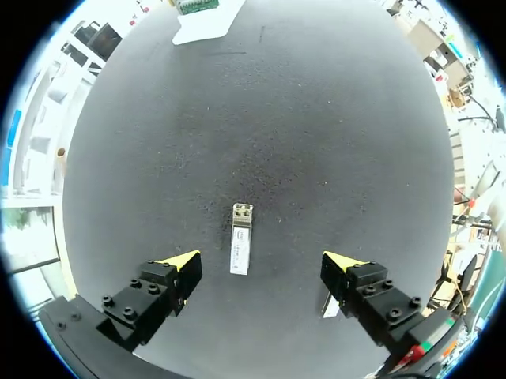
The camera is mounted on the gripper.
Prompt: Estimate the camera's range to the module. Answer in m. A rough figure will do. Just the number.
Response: 0.12

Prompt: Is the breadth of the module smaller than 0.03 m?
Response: yes

